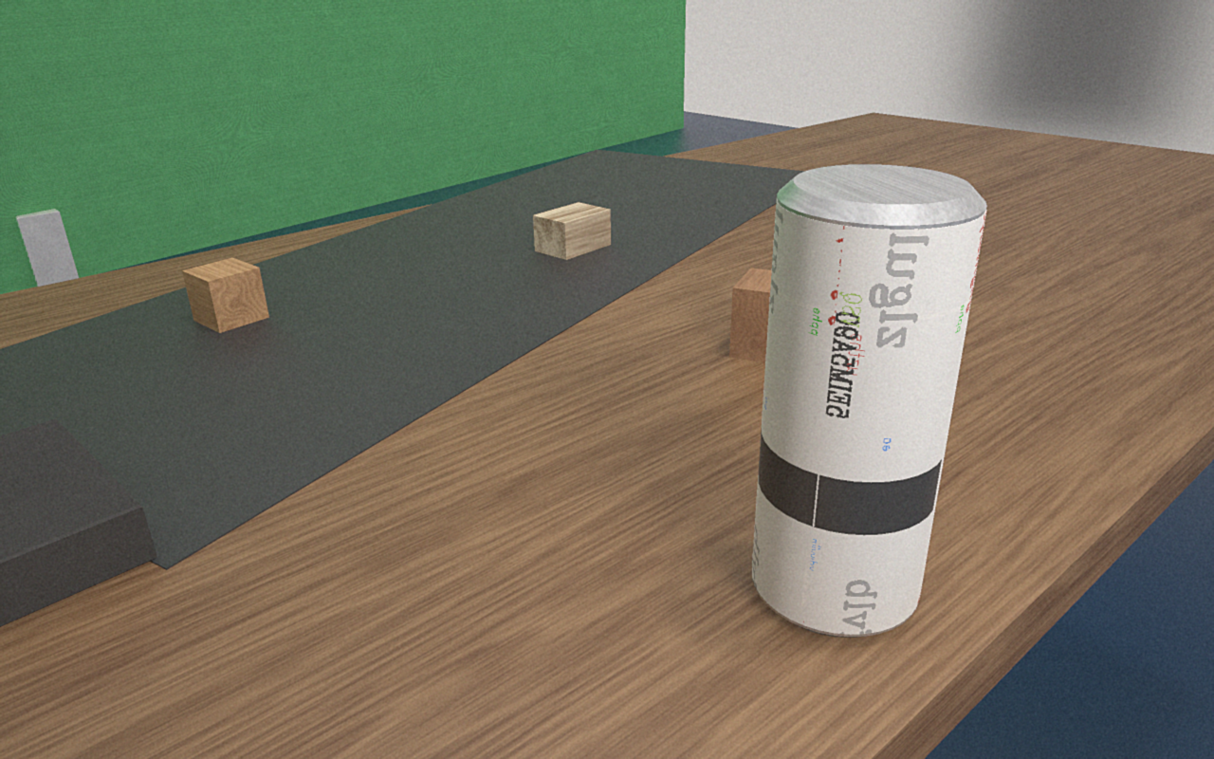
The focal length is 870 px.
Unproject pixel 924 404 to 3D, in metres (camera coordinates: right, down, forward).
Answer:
(0.084, 0.007, 0.231)

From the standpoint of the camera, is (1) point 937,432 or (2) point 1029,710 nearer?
(1) point 937,432

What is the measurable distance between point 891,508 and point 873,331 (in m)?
0.054

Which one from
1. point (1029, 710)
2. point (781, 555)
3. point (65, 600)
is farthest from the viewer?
point (1029, 710)

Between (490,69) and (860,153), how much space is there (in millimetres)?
3786

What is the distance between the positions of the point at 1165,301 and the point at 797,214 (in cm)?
40.8

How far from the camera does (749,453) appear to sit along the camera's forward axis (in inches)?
14.45

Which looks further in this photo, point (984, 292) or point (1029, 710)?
point (1029, 710)

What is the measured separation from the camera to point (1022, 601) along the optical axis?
28.1 cm

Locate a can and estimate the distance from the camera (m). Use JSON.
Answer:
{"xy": [859, 389], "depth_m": 0.227}

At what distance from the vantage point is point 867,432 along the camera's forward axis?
9.13 inches

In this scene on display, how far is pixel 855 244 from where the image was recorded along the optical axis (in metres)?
0.212

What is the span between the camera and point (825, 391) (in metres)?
0.231

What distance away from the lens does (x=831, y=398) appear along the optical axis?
0.231 m

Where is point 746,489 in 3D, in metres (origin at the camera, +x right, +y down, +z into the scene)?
(0.055, 0.043, 0.343)

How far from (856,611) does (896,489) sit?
42 millimetres

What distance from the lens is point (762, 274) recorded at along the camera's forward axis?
45.7 centimetres

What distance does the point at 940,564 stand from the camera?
0.299 meters
